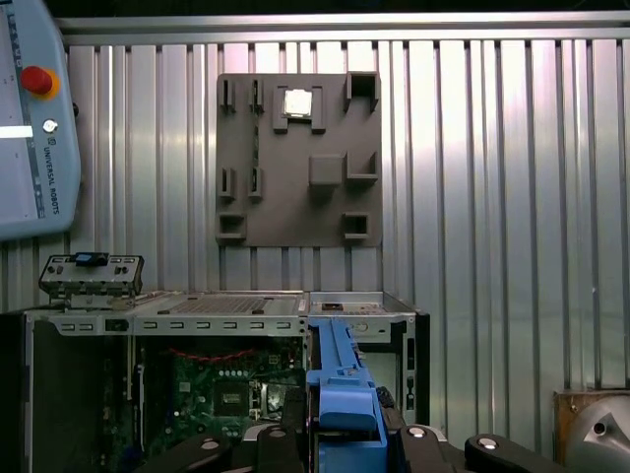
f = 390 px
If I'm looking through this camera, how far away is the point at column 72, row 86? Its depth is about 49.3 centimeters.
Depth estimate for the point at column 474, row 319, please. Looks like 49.1 centimeters.
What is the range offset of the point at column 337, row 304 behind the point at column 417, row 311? Around 11.9 centimeters, I think.
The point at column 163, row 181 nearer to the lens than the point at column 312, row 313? No.
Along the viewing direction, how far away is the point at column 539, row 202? Around 49.7 centimeters.
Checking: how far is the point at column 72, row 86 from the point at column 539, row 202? Around 61.8 centimeters.
